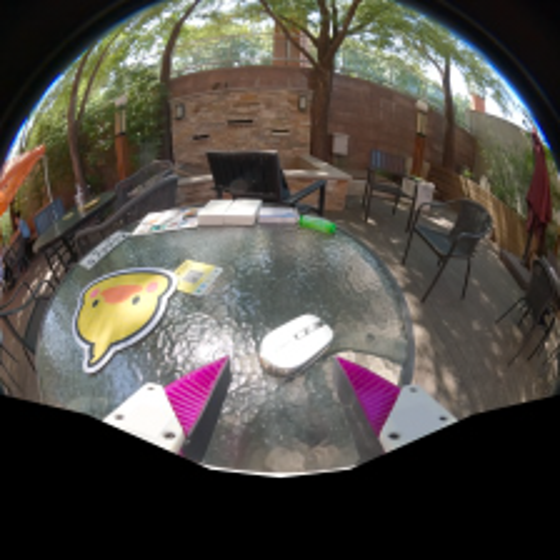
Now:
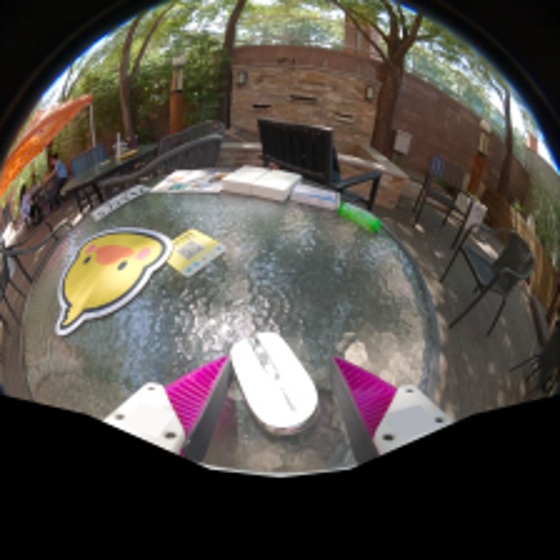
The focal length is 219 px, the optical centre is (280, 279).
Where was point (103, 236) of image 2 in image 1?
[103, 280]
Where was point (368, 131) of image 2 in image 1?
[306, 141]
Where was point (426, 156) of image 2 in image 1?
[365, 151]
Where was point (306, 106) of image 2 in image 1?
[243, 128]
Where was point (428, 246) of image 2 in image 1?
[383, 235]
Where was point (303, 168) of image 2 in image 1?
[256, 192]
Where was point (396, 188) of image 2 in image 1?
[341, 190]
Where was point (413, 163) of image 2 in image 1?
[354, 162]
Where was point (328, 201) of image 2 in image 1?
[289, 217]
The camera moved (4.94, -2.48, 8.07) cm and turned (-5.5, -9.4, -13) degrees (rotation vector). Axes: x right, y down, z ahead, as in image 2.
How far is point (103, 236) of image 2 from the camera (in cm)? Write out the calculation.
Match in image 1: (103, 280)
Lens distortion: too large to triangulate
Depth by eye ≈ 31.9 cm
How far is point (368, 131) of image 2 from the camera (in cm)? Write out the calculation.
Match in image 1: (306, 141)
Lens distortion: too large to triangulate
Depth by eye ≈ 299.4 cm
